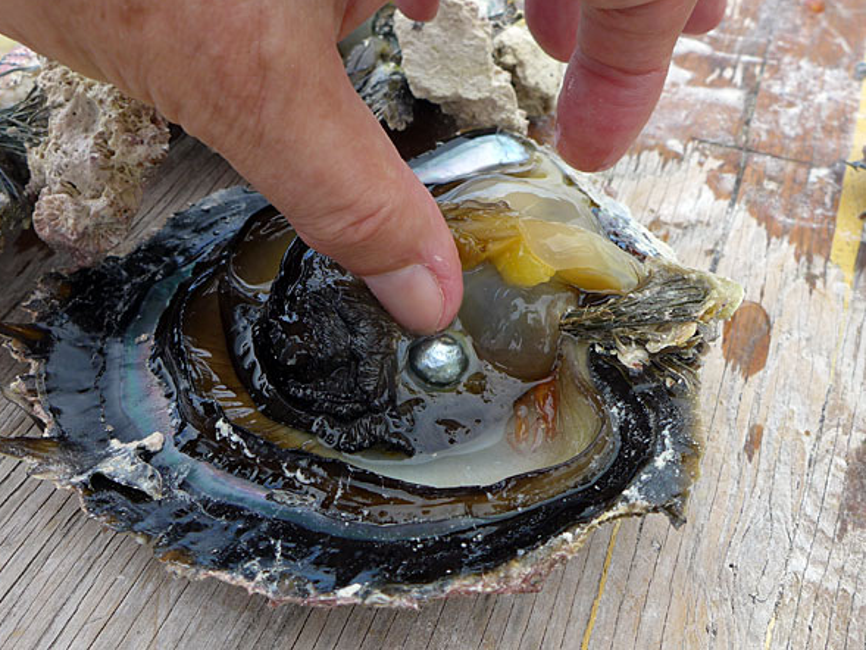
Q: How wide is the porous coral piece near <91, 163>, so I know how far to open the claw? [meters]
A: About 0.026 m across.
